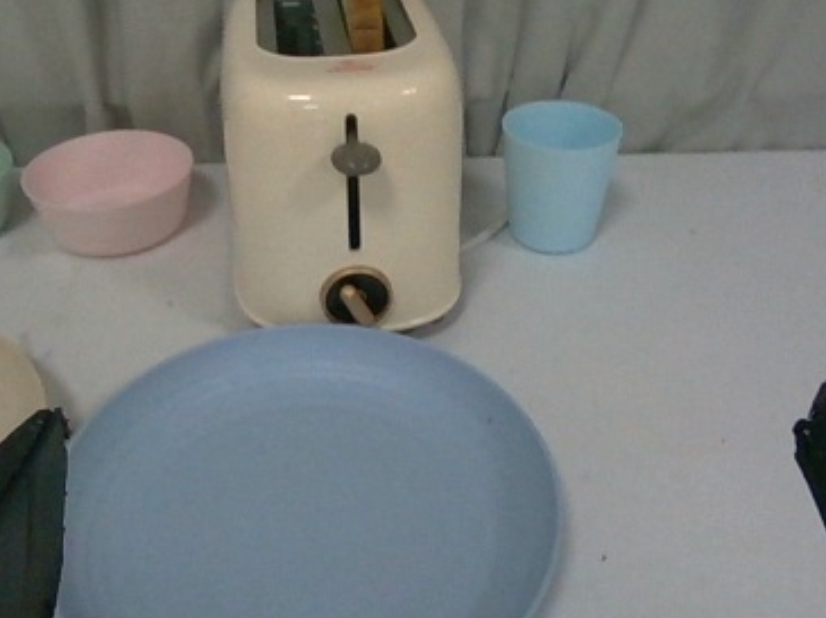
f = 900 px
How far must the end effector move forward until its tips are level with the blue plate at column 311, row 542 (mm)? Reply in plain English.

Along the gripper's pointing direction, the blue plate at column 311, row 542 lies ahead of the fingertips by 196 mm.

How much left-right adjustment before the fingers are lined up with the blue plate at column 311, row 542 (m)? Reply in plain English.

The side-to-side move that centers the gripper on the blue plate at column 311, row 542 is 0.015 m to the left.

